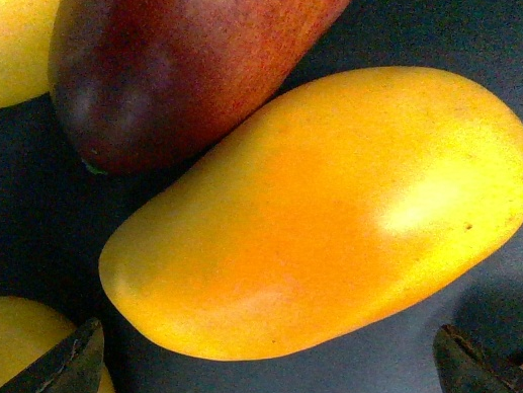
Query: What left-right and up-down translation of the end effector aligns it with the yellow-orange mango at 326,211, leaving depth alone?
Result: right 12 millimetres, up 33 millimetres
Query: Sideways and up-down adjustment to point the claw at the dark red fruit at 174,70?
Result: left 21 millimetres, up 59 millimetres
Query: How much further along its pointing direction must the tool tip go to reach the level of the dark red fruit at 174,70?
Result: 18 millimetres
